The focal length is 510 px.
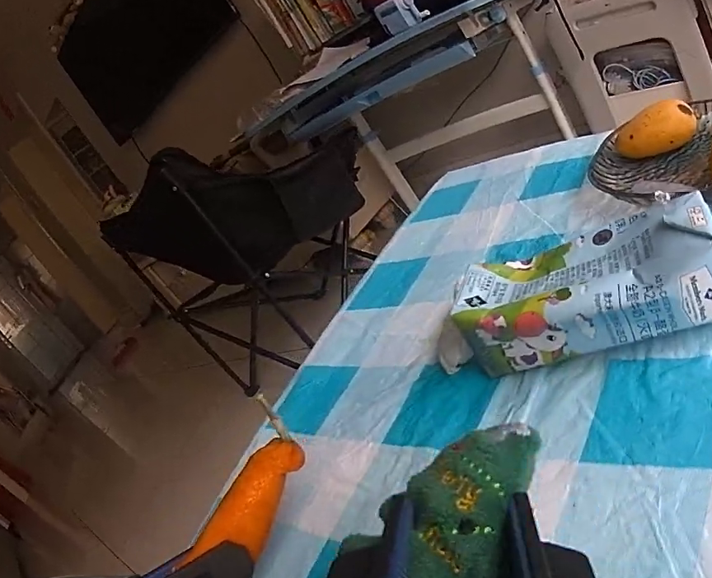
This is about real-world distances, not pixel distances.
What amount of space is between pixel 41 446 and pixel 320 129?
3614mm

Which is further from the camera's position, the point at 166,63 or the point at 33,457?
the point at 33,457

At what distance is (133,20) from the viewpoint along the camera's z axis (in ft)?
6.215

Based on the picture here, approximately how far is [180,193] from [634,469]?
966mm

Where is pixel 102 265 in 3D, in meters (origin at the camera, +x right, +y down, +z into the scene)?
(-2.127, -0.284, 3.878)

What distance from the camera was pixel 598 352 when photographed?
21.2cm

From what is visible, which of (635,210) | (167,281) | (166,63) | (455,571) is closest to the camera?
(455,571)

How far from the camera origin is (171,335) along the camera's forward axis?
9.295 feet

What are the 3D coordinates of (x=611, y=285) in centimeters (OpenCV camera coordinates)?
(10.3, -0.4, 18.8)

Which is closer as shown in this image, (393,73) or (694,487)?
(694,487)

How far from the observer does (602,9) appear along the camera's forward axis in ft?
3.074

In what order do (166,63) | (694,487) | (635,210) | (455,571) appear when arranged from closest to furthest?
1. (455,571)
2. (694,487)
3. (635,210)
4. (166,63)

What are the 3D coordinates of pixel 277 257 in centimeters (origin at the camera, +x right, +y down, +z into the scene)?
(-17.6, -7.3, 112.5)

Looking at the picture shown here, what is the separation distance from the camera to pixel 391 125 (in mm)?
1686

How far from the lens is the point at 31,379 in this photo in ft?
13.160

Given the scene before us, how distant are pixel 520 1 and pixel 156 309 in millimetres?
3197

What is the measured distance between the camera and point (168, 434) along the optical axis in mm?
1779

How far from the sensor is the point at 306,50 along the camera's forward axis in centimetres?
146.7

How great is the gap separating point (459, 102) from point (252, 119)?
2.066 feet

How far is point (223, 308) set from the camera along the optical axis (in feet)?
7.341

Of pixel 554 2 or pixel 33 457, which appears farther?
pixel 33 457

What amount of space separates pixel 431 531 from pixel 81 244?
4426 millimetres

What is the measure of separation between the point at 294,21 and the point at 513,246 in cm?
138.9
